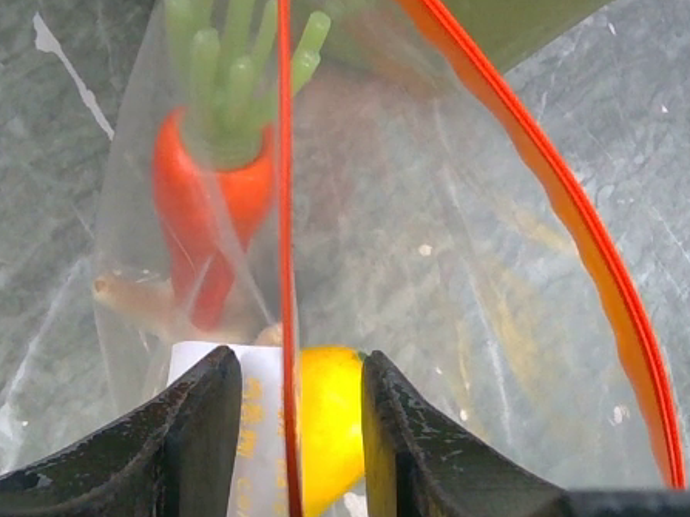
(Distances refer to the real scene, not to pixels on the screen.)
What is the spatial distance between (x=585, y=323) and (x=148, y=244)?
10.29 inches

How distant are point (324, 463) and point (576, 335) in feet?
0.753

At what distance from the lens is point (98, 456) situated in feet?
0.276

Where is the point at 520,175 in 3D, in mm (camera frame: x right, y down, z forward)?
(108, -51, 414)

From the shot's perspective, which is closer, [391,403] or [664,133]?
[391,403]

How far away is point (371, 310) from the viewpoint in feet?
1.183

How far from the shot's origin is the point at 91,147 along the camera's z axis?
0.326 m

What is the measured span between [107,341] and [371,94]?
20.1 centimetres

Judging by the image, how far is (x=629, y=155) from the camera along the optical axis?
1.473 ft

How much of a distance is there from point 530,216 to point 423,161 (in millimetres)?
76

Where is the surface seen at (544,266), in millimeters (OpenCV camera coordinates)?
(120, 5, 407)

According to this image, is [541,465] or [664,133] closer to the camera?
[541,465]

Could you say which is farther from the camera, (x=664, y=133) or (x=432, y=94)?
(x=664, y=133)

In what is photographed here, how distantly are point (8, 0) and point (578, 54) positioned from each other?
0.345 meters

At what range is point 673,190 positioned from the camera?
0.457 metres

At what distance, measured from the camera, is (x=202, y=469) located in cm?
9.4

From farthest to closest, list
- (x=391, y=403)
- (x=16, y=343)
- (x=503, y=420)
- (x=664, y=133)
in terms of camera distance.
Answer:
(x=664, y=133) > (x=503, y=420) > (x=16, y=343) > (x=391, y=403)

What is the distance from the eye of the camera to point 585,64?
0.453m

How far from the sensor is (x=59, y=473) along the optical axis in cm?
7.8

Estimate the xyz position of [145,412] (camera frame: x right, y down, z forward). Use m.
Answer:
(-0.031, 0.024, 0.103)

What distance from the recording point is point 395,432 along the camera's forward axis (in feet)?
0.312

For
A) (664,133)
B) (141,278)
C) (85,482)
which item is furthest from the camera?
(664,133)

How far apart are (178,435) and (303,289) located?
0.258 metres
